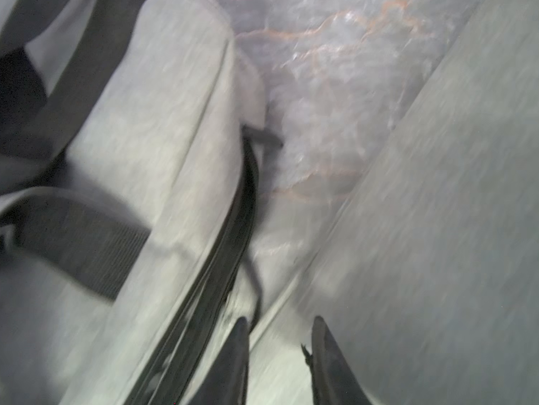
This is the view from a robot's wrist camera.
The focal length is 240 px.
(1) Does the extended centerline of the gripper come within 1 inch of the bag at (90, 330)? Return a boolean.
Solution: False
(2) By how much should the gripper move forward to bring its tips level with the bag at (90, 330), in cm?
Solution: 0.6 centimeters.
